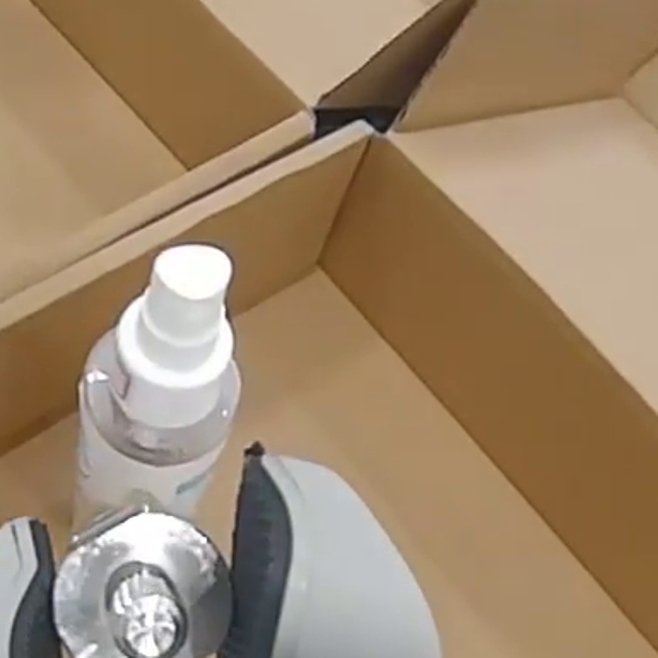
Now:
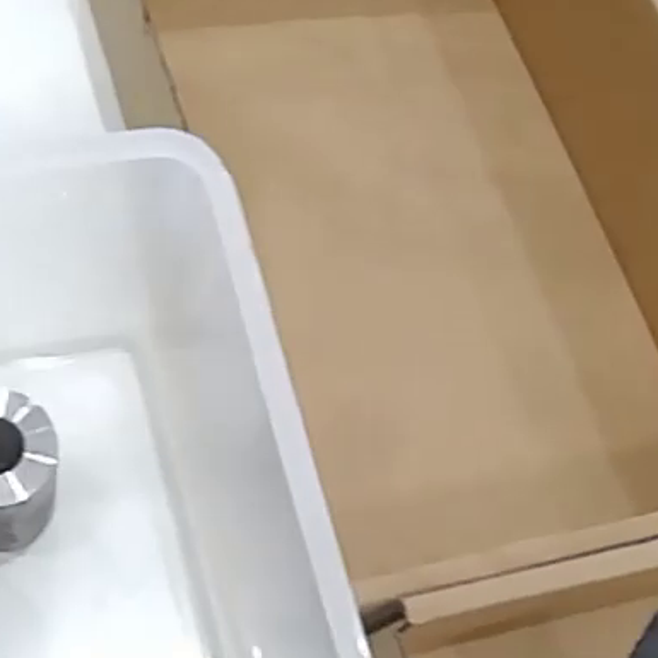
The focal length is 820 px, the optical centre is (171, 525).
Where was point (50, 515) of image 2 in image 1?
out of view
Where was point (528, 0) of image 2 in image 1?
out of view
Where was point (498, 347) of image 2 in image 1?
out of view
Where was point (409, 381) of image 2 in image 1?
out of view
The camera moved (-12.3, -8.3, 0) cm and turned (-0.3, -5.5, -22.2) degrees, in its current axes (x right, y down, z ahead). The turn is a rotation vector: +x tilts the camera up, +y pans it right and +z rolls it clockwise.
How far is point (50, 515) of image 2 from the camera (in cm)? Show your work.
Same point in image 1: out of view, so can't triangulate
Depth ≈ 28.0 cm
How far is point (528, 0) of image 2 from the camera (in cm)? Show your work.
Same point in image 1: out of view, so can't triangulate
Depth ≈ 37.2 cm
